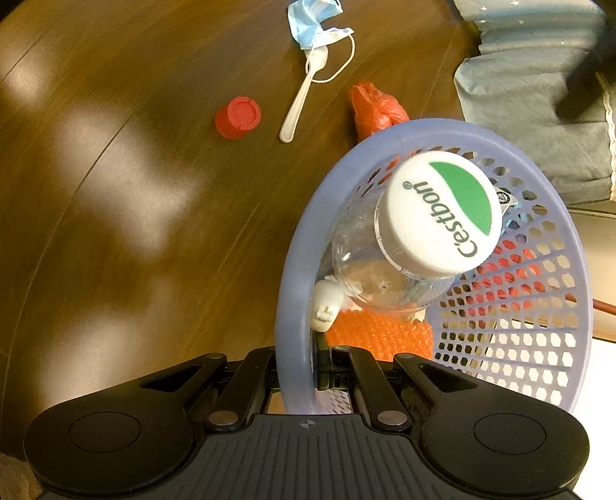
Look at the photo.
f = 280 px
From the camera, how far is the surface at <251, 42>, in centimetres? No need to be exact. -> It's 19 cm away.
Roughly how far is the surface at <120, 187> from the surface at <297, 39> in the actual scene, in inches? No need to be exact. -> Roughly 8 in in a straight line.
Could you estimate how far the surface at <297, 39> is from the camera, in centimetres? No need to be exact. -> Roughly 20 cm from the viewpoint.
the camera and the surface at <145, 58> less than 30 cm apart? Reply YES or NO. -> YES
